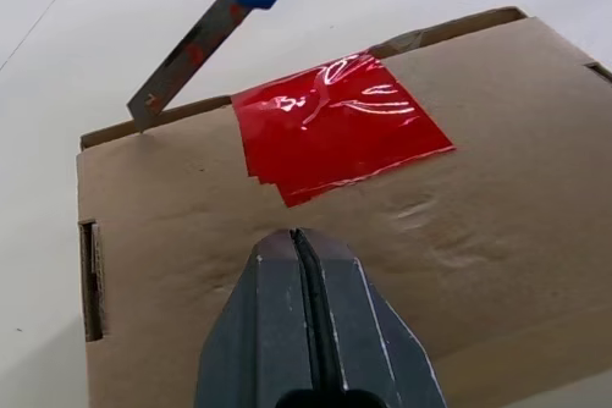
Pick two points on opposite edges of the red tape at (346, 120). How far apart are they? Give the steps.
True span ≈ 4.9 cm
Edges: (245, 157), (412, 97)
Span in pixels = √((412 − 245)² + (157 − 97)²) = 177 px
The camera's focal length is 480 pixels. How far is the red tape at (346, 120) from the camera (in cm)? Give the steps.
Depth = focal length × true span / span in pixels = 480 × 4.9 / 177 = 13.3 cm
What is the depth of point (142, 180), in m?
0.13
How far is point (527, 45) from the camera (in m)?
0.14
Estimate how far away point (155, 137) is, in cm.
14.4
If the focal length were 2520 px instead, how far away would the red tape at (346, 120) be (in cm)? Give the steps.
Depth = focal length × true span / span in pixels = 2520 × 4.9 / 177 = 69.8 cm
